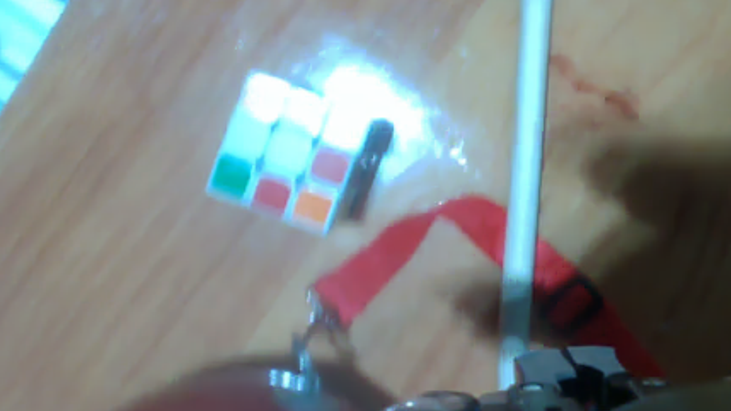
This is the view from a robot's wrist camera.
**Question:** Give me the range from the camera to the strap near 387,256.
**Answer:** The strap near 387,256 sits about 37.6 cm away.

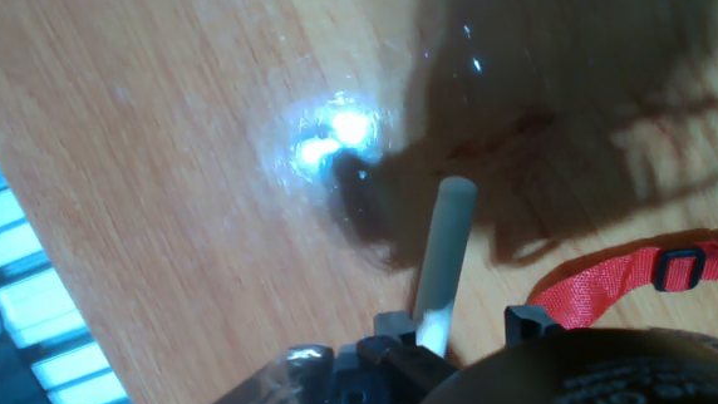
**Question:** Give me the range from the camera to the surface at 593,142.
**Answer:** The surface at 593,142 sits about 26.8 cm away.

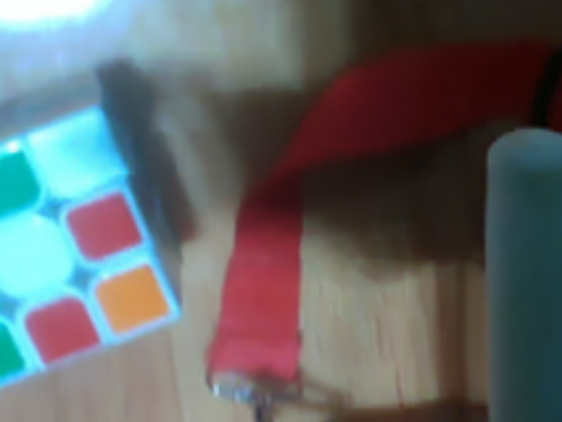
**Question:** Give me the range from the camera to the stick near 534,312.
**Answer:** The stick near 534,312 sits about 16.4 cm away.

